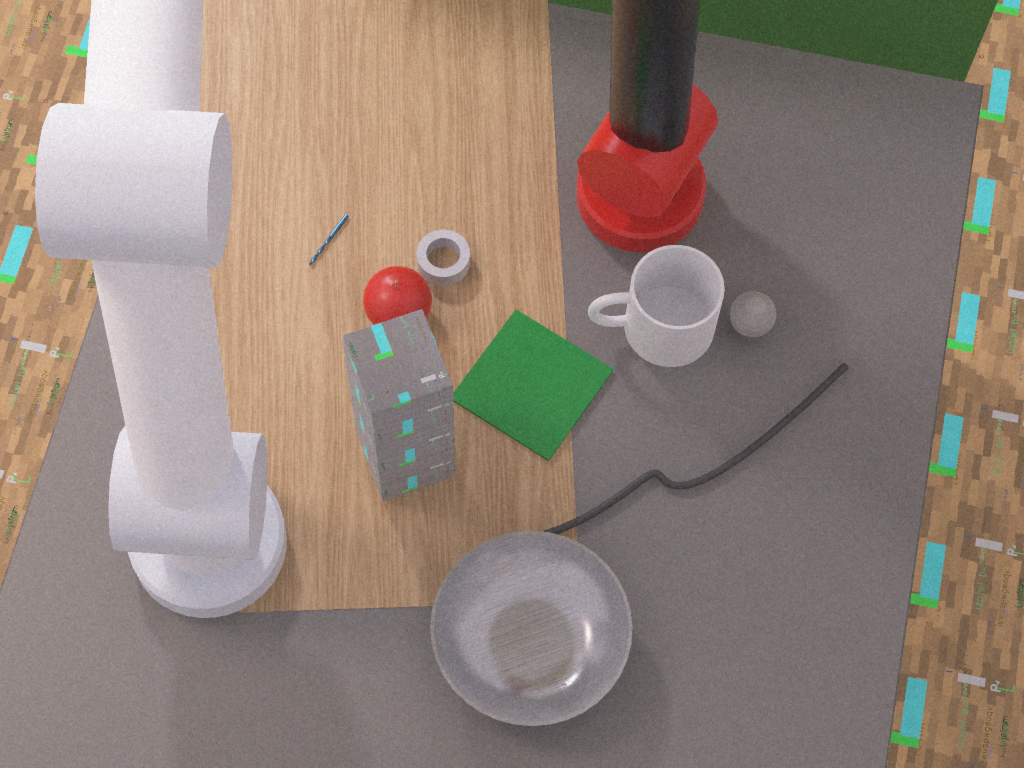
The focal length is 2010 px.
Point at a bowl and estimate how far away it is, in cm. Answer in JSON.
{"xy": [531, 628], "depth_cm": 175.2}
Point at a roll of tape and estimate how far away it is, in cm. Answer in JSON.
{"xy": [443, 273], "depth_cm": 187.1}
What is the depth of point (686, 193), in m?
1.89
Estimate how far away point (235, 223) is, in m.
1.91
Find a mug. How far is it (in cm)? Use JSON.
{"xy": [668, 305], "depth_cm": 187.9}
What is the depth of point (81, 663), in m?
1.74
